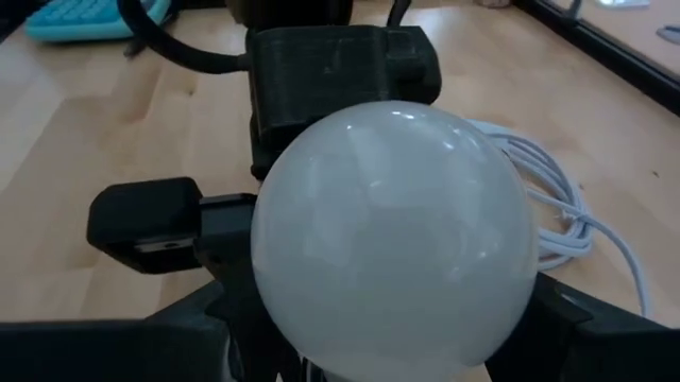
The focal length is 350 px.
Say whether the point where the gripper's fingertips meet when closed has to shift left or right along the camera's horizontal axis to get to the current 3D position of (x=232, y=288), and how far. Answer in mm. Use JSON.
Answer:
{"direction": "left", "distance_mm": 33}

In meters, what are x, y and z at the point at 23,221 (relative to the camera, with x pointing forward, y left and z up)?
(0.245, 0.228, -0.020)

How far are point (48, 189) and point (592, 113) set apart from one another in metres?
0.504

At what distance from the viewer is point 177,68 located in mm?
397

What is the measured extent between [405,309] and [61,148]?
0.354 metres

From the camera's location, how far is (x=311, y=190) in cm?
6.8

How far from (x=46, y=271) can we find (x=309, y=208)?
0.242 meters

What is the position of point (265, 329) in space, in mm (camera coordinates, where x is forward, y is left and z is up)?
(76, 17, -30)

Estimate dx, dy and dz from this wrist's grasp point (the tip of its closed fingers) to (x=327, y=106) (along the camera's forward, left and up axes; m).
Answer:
(0.007, 0.016, 0.047)

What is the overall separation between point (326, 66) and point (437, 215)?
7.6cm

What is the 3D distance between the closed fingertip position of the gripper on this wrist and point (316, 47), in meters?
0.072

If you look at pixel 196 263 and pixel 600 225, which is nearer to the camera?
pixel 196 263

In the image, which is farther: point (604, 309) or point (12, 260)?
point (12, 260)

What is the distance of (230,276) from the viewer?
0.254 ft

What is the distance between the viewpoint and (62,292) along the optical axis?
0.686 feet

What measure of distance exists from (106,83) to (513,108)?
435mm

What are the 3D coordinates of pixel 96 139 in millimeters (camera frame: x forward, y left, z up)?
(307, 221, 48)

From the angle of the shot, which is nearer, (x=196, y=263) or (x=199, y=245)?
(x=199, y=245)

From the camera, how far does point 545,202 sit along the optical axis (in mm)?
263

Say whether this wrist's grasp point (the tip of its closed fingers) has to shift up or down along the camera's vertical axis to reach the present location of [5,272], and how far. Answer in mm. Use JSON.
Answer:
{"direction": "down", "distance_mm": 32}

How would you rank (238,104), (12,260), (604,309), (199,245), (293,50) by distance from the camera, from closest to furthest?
(604,309), (293,50), (199,245), (12,260), (238,104)

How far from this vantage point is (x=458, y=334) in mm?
64

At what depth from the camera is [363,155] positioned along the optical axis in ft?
0.223

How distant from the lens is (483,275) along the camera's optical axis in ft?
0.209

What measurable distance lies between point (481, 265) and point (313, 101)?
0.251 ft

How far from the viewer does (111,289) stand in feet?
0.693

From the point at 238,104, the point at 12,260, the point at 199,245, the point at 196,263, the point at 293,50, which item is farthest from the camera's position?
the point at 238,104
